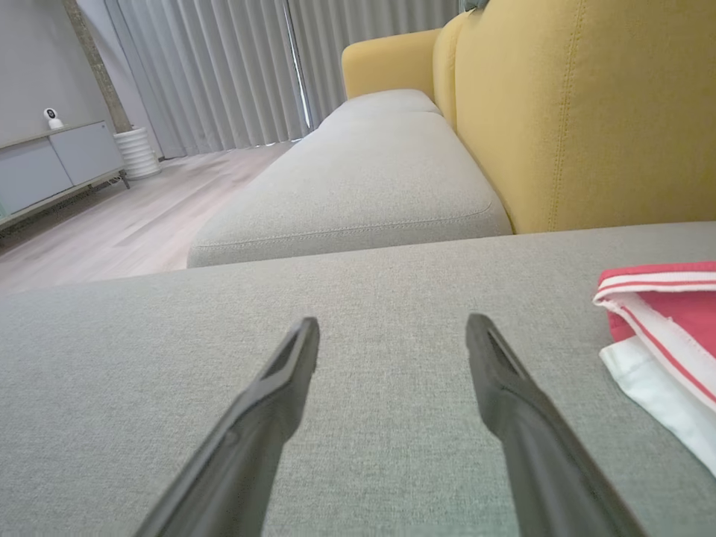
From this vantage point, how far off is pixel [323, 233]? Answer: 59.5 cm or so.
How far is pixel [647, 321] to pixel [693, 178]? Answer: My estimate is 38.3 cm.
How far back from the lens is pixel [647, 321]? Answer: Roughly 18.3 cm.
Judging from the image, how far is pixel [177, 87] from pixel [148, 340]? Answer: Approximately 400.9 cm.
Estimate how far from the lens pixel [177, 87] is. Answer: 361.4 cm or so.
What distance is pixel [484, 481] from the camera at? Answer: Estimated at 15.5 cm.
